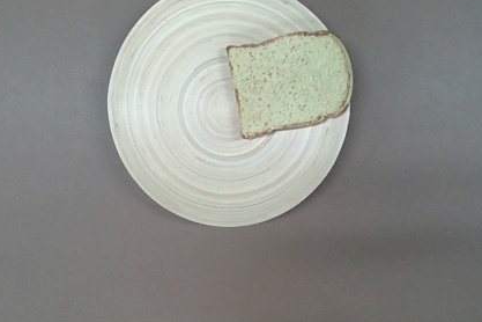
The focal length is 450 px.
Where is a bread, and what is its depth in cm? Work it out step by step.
Location: (291, 79)
Opposite edges: (236, 93), (350, 69)
Apparent size = √((350 - 236)² + (93 - 69)²) = 116 px
Physical size ≈ 14.0 cm
Depth = focal length · physical size / apparent size = 450 · 14.0 / 116 = 54.3 cm
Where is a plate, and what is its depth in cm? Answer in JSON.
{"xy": [173, 119], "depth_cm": 59.2}
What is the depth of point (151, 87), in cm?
57.8
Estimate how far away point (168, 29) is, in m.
0.56
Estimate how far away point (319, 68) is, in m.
0.53
